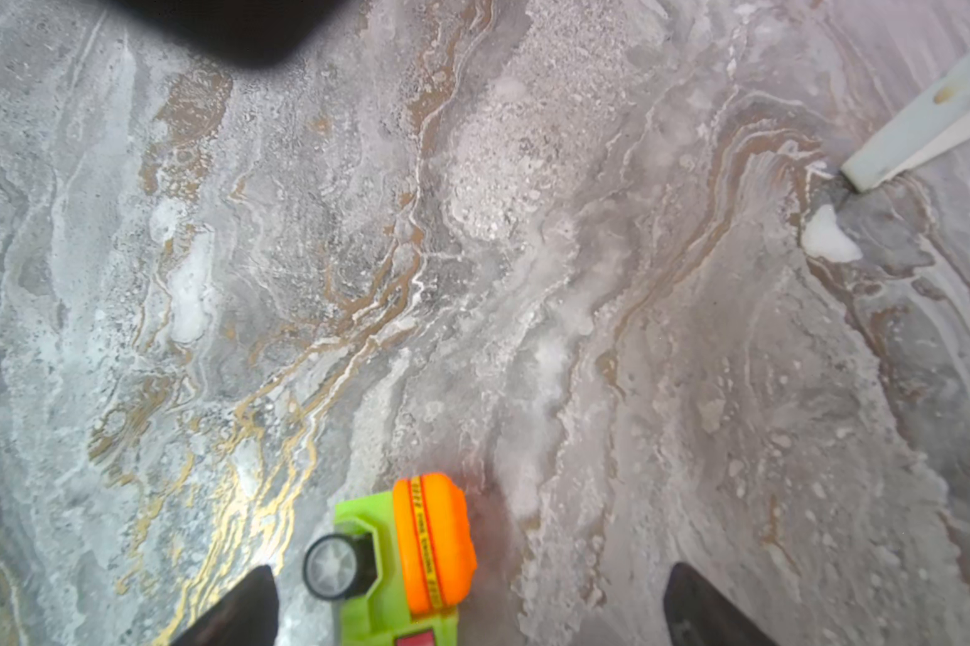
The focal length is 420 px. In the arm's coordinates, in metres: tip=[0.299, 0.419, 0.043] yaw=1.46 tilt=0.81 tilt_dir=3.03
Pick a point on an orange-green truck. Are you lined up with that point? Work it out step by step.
Orange-green truck: pixel (394, 591)
Where the gripper would land if lowered straight down: (468, 583)
Gap right in the image ≈ -0.018 m
Gap up in the image ≈ -0.002 m
Image right, in the arm's axes = (cos(yaw), sin(yaw)) = (cos(1.46), sin(1.46)) = (0.111, 0.994)
Image up, in the arm's axes = (-sin(yaw), cos(yaw)) = (-0.994, 0.111)
Move = gap right × image right + gap up × image up = -0.018 × (0.111, 0.994) + (-0.002) × (-0.994, 0.111) = (0.000, -0.018) m
Target = tip + move = (0.299, 0.419) + (0.000, -0.018) = (0.299, 0.401) m
Length of the move = √(0.000² + (-0.018)²) = 0.018 m
Lined up (within 0.02 m)? 0.018 < 0.02, so yes
